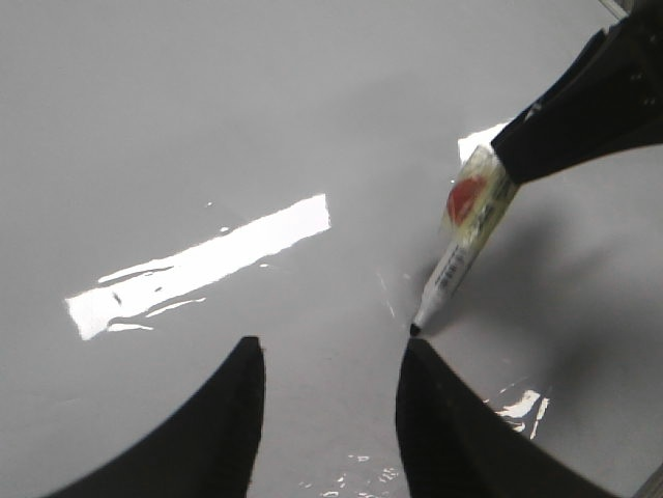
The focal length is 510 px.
Operator: How far is point x=645, y=71 from where the picture was taken?
A) 189.0 centimeters B) 20.0 centimeters C) 89.4 centimeters D) 42.3 centimeters
Robot: B
Operator: depth of point x=119, y=183
A) 13.3 centimeters B) 39.7 centimeters C) 19.2 centimeters D) 27.6 centimeters
Robot: D
Operator: Which is farther away in this picture, point x=517, y=68 or point x=111, y=149?
A) point x=111, y=149 B) point x=517, y=68
Robot: B
Operator: Could you estimate how far point x=390, y=60 is from the camera?
A) 176.0 centimeters B) 37.9 centimeters C) 379.4 centimeters D) 81.6 centimeters
Robot: B
Operator: ok so point x=493, y=371 and point x=494, y=476, which one is further away from the camera in this shot
A) point x=493, y=371 B) point x=494, y=476
Robot: A
